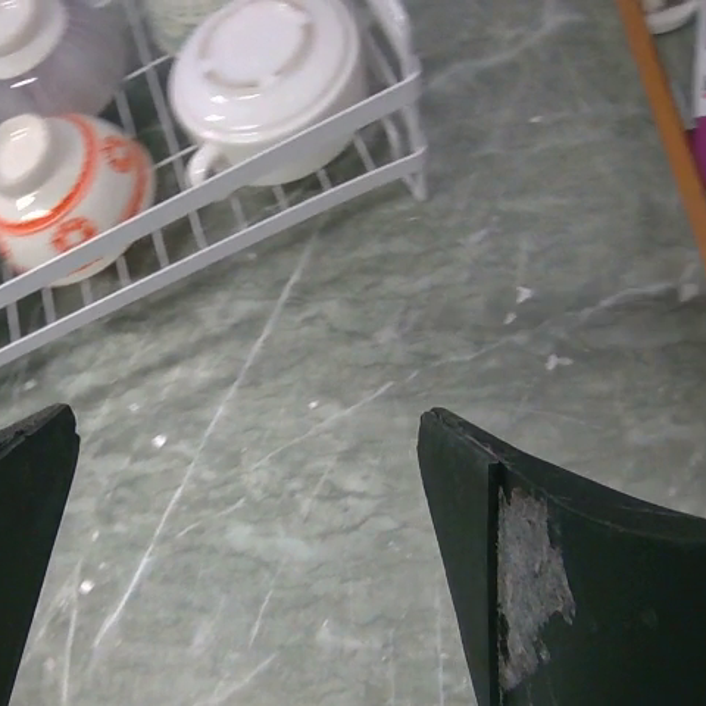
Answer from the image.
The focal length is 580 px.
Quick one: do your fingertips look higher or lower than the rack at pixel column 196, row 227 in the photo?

lower

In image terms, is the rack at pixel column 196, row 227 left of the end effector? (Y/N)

Y

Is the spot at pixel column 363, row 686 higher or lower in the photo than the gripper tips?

lower

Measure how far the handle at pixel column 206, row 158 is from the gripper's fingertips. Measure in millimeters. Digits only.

202

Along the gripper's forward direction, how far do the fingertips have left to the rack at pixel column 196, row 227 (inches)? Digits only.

9.0

